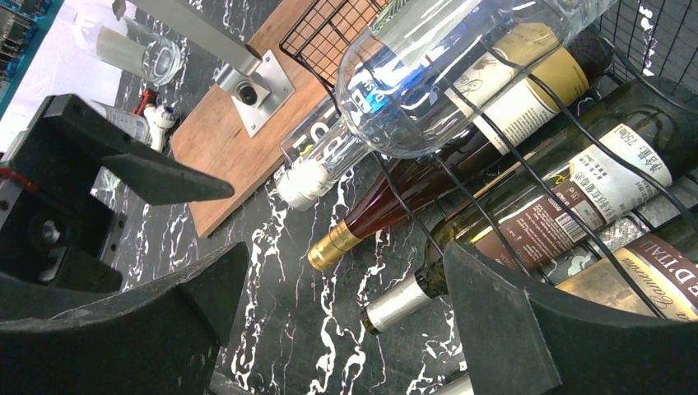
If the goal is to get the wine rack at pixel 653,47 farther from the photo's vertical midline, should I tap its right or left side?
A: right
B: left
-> B
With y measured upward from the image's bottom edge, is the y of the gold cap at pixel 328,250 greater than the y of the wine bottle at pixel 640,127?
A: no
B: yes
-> A
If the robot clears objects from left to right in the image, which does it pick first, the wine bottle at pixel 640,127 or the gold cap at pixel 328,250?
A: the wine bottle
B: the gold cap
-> B
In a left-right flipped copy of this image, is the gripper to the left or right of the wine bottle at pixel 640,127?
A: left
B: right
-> B
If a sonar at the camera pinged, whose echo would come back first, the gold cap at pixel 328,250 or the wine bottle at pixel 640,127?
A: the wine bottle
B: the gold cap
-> A
